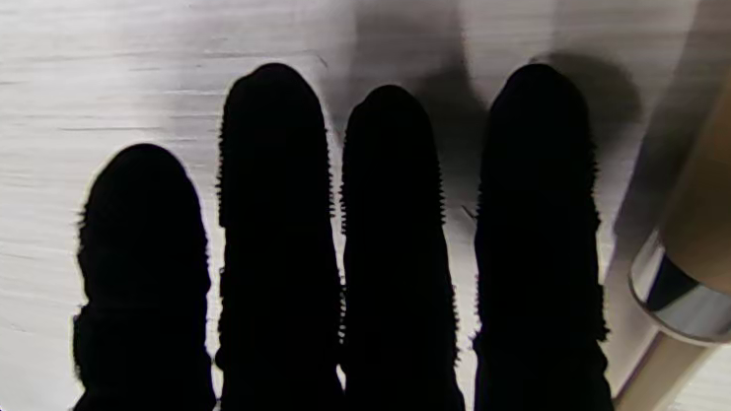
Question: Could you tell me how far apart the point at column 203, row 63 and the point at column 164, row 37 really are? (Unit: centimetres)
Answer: 0.9 cm

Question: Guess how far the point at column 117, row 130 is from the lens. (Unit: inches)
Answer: 5.0 in

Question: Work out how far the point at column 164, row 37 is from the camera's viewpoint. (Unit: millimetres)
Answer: 105 mm

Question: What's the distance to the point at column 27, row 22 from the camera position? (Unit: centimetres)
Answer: 10.6 cm

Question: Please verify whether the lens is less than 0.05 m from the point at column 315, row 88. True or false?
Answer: False

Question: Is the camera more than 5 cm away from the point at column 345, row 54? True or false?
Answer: True

